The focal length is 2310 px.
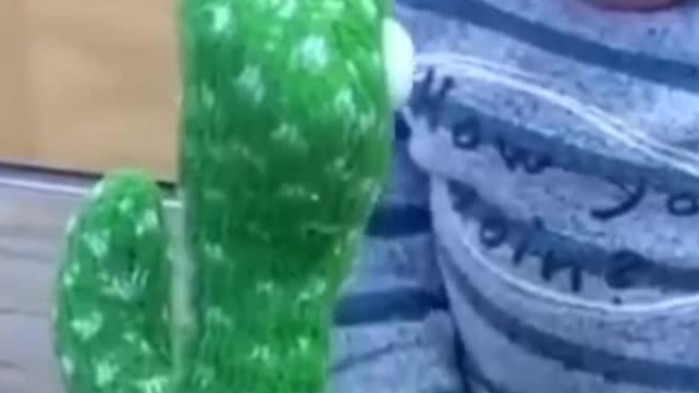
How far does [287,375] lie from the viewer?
2.35 ft

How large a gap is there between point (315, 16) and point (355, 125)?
0.03 metres

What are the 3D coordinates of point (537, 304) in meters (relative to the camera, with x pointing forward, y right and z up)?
(0.84, 0.07, -0.04)

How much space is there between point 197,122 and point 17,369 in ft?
1.74

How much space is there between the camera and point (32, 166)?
1.35 m

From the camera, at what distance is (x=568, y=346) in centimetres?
84

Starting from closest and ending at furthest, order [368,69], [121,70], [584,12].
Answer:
[368,69] → [584,12] → [121,70]

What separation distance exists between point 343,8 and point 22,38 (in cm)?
64

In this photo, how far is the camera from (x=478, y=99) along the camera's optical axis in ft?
2.73

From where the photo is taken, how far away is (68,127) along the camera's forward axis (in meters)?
1.33

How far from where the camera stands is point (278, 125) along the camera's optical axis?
0.67m

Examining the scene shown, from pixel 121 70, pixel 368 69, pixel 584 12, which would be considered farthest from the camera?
pixel 121 70

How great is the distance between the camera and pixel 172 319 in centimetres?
77

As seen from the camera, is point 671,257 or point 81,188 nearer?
point 671,257

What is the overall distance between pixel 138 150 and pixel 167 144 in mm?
20

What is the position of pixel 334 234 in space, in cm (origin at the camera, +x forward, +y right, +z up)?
(70, 0, -1)

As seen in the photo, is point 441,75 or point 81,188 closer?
point 441,75

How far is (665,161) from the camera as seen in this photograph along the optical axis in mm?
806

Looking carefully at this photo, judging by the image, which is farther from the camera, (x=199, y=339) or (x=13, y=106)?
(x=13, y=106)

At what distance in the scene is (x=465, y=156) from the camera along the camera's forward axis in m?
0.84

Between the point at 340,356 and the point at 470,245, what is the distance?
8 cm

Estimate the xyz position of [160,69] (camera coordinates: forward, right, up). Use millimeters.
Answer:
(1291, -105, 71)

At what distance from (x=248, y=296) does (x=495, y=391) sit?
0.20m
